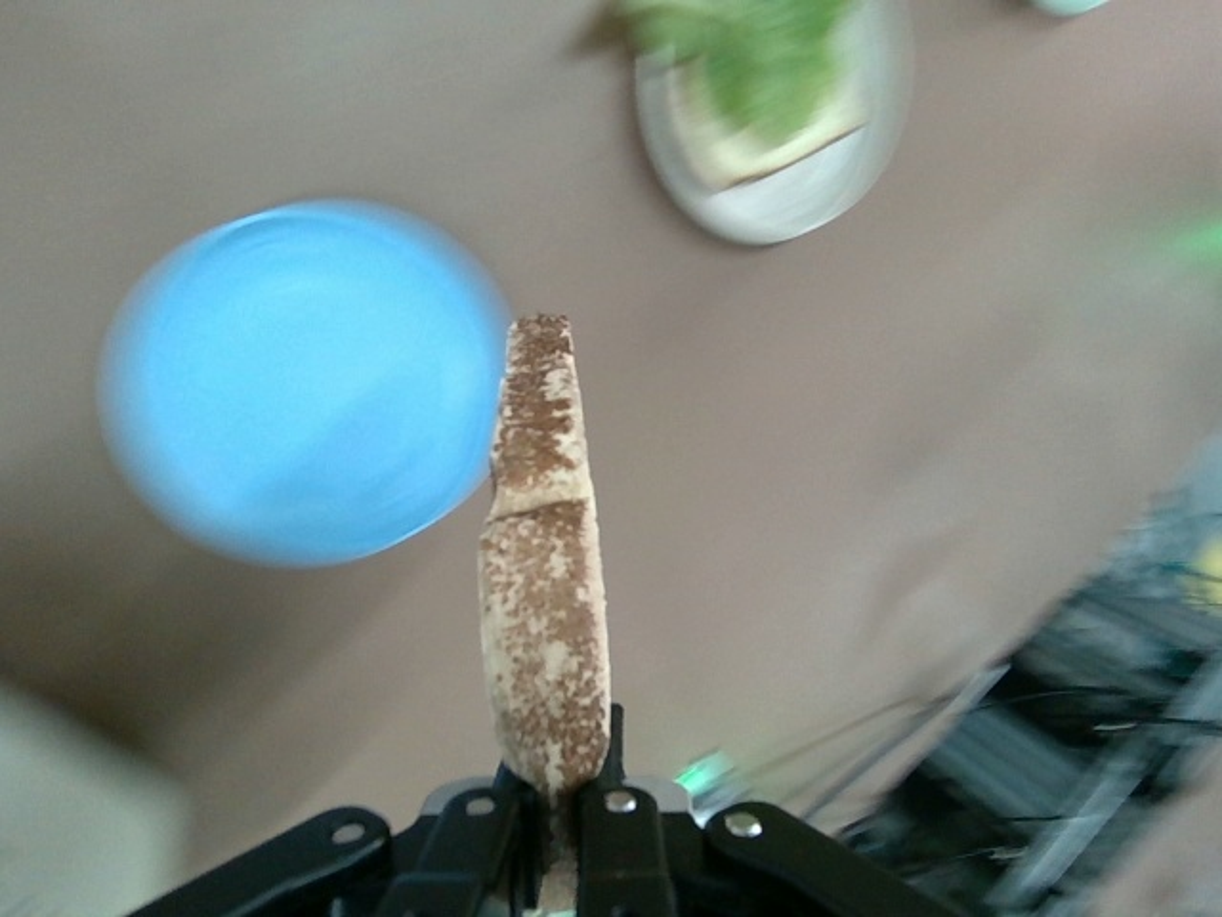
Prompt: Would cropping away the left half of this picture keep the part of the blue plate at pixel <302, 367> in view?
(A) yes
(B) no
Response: (B) no

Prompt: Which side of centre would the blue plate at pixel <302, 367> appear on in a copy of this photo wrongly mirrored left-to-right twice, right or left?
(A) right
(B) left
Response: (B) left

